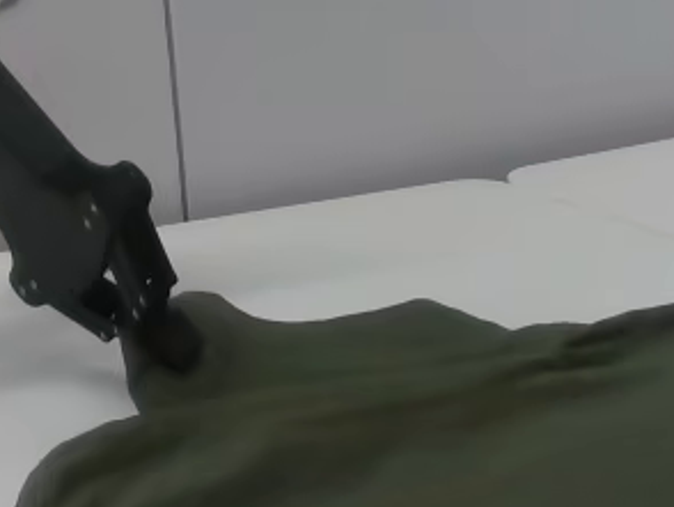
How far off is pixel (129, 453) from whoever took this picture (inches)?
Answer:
About 19 inches.
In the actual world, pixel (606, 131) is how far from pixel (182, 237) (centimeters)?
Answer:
About 34 centimeters apart.
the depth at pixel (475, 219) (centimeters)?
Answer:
Pixel (475, 219) sits about 82 centimeters away.
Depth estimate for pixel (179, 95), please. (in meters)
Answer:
It's 0.85 meters away.
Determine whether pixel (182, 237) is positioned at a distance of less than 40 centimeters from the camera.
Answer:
no
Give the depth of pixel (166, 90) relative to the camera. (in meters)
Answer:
0.85 meters.
